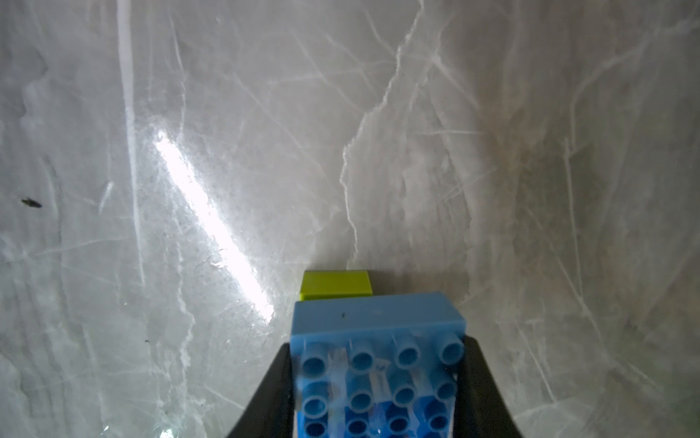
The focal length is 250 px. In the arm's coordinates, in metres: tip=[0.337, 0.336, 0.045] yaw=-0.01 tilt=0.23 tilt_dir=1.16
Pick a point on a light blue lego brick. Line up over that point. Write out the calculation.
Light blue lego brick: at (377, 350)
Where the gripper would land: (349, 358)
Offset right in the picture: about 0.009 m
Offset up in the picture: about 0.010 m
Picture right, in the arm's axes = (cos(yaw), sin(yaw)) = (cos(-0.01), sin(-0.01)) = (1.000, -0.010)
Picture up, in the arm's axes = (-sin(yaw), cos(yaw)) = (0.010, 1.000)
Move = offset right * picture right + offset up * picture up = 0.009 * (1.000, -0.010) + 0.010 * (0.010, 1.000) = (0.009, 0.010) m
Target = tip + move = (0.337, 0.336) + (0.009, 0.010) = (0.346, 0.346) m
Length of the move = sqrt(0.009^2 + 0.010^2) = 0.013 m
Lined up already (within 0.02 m)? 0.013 < 0.02, so yes
